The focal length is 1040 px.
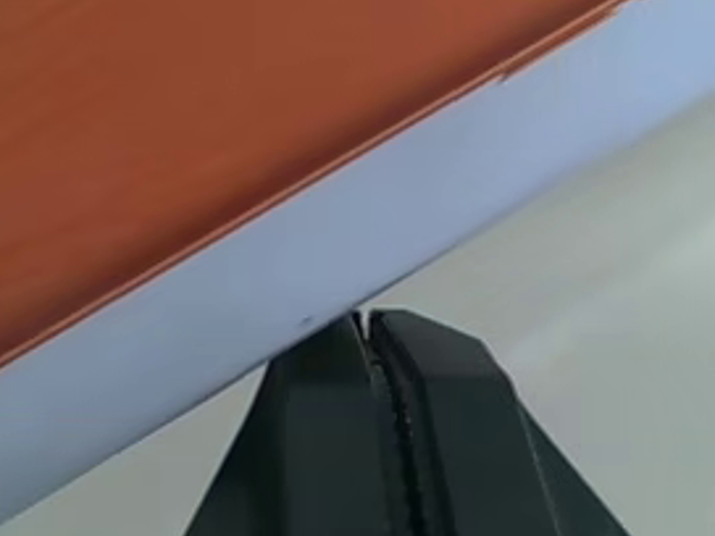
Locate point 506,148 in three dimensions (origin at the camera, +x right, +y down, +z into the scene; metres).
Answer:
(0.012, -0.010, 0.086)

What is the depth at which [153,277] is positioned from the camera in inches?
3.19

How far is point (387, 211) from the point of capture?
0.084 metres

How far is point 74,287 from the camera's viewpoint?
0.290 feet

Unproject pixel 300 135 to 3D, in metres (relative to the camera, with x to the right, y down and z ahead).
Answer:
(-0.005, -0.012, 0.093)

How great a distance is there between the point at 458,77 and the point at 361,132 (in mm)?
10

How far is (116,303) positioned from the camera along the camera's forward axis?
0.079 meters

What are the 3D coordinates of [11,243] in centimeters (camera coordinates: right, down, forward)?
(-3.0, -0.2, 8.8)

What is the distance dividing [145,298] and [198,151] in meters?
0.018

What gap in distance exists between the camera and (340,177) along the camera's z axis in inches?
3.28

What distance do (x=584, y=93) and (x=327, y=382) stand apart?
33mm

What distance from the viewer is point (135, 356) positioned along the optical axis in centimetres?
8.0

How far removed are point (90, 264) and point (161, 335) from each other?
1.3 cm

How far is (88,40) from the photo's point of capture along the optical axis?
9.2 centimetres

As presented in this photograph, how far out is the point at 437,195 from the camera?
8.5cm

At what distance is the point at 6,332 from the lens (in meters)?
0.087

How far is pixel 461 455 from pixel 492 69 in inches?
1.35
